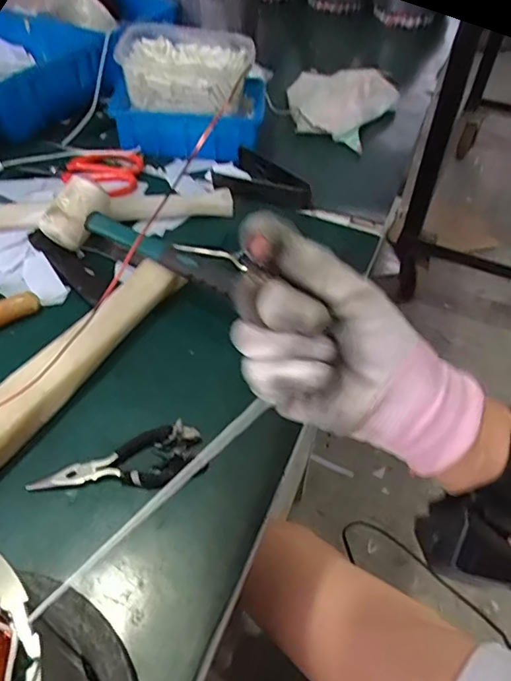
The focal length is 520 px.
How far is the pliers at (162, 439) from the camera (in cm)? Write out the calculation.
Edges: (29, 491), (184, 423)
Real size across the view ≈ 13.0 cm
Size in pixels = √((184 − 29)² + (491 − 423)²) = 169 px
Distance = focal length × real size / size in pixels = 520 × 13.0 / 169 = 40.0 cm
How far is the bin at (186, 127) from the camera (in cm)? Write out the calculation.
Edges: (109, 103), (265, 104)
Real size across the view ≈ 20.7 cm
Size in pixels = √((265 − 109)² + (104 − 103)²) = 156 px
Distance = focal length × real size / size in pixels = 520 × 20.7 / 156 = 69.0 cm
